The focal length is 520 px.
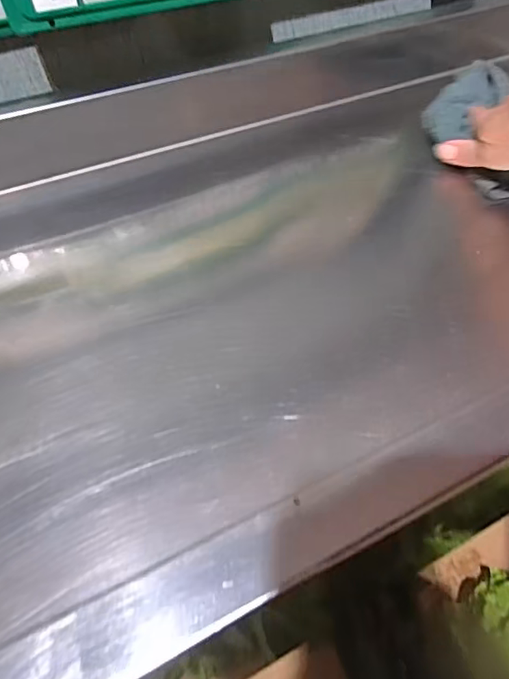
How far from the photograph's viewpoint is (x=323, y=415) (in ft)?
3.522

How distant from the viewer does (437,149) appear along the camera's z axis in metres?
0.397

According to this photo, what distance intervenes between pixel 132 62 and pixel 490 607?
0.596 m

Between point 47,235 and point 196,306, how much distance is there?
1.963 ft

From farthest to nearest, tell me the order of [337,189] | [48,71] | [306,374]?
[306,374]
[337,189]
[48,71]

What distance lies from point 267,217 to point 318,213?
8.8 centimetres

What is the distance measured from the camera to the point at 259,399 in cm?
108.6

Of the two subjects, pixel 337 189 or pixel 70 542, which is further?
pixel 70 542

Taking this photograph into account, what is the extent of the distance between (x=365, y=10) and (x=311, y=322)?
0.636 metres

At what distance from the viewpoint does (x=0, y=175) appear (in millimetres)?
439

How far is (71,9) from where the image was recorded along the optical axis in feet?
1.265

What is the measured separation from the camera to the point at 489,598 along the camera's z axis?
1.628ft

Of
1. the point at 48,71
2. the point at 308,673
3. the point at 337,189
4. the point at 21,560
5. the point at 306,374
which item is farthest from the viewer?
the point at 306,374

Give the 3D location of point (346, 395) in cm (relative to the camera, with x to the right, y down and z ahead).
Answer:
(19.0, 10.7, 106.7)

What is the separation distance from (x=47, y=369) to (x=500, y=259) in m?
0.742

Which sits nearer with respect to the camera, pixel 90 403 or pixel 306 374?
pixel 90 403

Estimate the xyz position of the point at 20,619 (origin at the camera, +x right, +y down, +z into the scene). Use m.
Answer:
(-0.354, 0.418, 0.910)

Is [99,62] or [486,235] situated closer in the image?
[486,235]

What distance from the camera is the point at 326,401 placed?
3.523 ft

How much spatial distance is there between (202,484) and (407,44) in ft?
2.849

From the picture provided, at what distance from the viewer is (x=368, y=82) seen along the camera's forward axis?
20.15 inches

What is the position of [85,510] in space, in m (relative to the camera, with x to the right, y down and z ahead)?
(-0.287, 0.285, 0.982)

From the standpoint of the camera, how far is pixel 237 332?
106.7 centimetres
